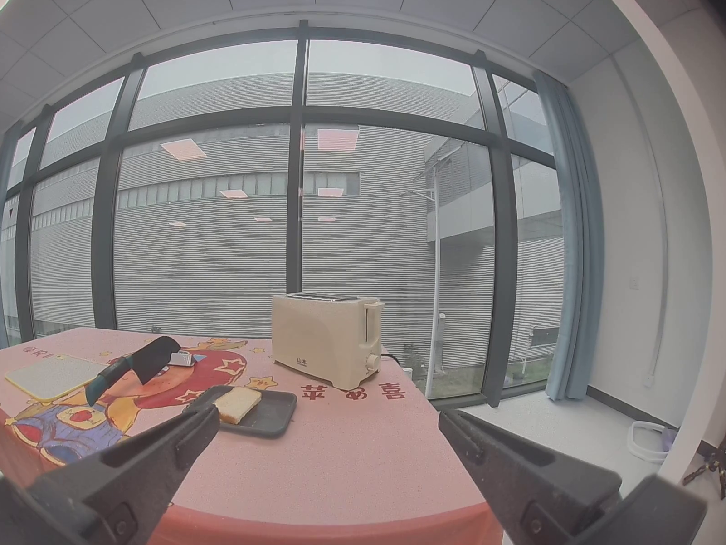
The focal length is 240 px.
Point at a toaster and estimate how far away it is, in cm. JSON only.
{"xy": [326, 337], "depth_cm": 43.5}
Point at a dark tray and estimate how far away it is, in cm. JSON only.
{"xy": [269, 419], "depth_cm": 31.8}
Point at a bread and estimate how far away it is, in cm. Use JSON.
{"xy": [236, 402], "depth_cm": 31.7}
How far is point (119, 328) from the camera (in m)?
1.472
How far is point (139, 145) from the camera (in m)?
1.304
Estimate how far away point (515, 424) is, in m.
1.229
